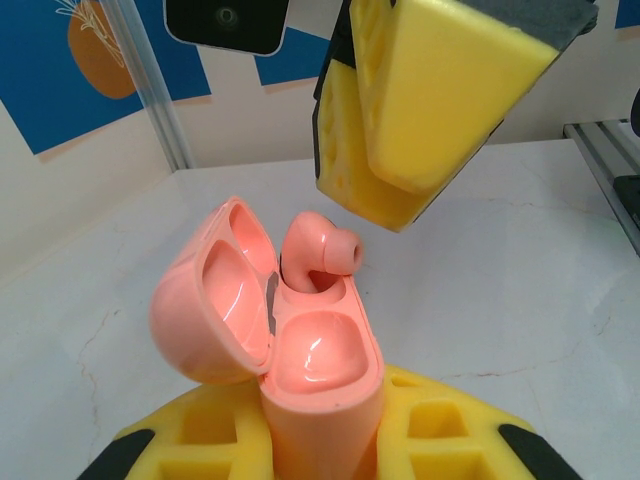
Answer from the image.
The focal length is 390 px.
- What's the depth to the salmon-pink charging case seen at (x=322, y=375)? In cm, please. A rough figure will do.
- Maybe 7 centimetres.
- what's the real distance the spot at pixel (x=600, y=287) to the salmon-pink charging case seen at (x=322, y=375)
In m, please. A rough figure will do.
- Just about 0.32 metres.
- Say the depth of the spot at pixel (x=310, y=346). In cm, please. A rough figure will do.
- Its depth is about 7 centimetres.
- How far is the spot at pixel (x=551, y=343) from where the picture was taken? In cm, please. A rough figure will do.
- About 27 centimetres.
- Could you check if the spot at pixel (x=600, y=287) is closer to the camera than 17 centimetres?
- No.
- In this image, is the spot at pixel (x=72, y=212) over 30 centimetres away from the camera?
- Yes.
